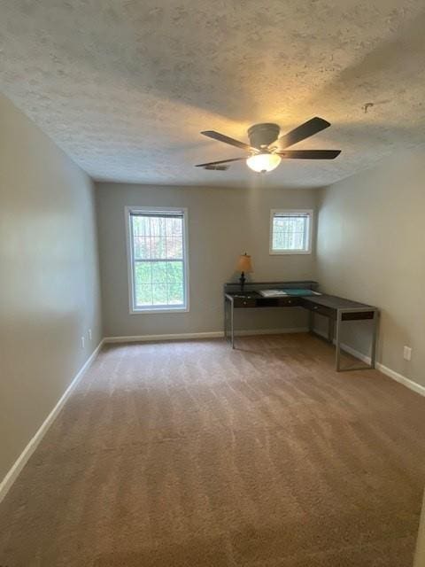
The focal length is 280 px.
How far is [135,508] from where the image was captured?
1.53m

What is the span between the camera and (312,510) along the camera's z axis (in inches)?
59.5

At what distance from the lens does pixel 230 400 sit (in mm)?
2641

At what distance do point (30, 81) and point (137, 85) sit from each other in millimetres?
618

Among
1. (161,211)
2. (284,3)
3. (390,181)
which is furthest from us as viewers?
(161,211)

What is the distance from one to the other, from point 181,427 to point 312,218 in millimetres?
3805

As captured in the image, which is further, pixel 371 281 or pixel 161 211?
pixel 161 211

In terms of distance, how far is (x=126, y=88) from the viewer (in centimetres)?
169

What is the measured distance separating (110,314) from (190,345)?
132 cm

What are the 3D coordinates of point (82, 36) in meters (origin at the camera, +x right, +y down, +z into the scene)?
(-0.59, -1.12, 1.28)

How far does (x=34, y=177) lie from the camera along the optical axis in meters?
2.12

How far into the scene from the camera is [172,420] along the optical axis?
2.33m

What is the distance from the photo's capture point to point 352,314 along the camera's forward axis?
3238 millimetres

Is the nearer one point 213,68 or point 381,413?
point 213,68

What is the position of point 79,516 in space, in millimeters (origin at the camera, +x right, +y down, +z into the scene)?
(-711, 1239, 1493)

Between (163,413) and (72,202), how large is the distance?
2309 mm

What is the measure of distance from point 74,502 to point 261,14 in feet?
8.44

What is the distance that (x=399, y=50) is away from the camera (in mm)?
1384

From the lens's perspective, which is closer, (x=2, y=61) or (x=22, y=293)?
(x=2, y=61)

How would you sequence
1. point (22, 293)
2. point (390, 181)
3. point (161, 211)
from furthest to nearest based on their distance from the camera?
point (161, 211) → point (390, 181) → point (22, 293)

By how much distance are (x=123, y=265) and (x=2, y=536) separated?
128 inches

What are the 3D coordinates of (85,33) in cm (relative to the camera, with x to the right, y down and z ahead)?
(-57, -112, 126)

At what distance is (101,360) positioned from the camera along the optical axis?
3.62 meters
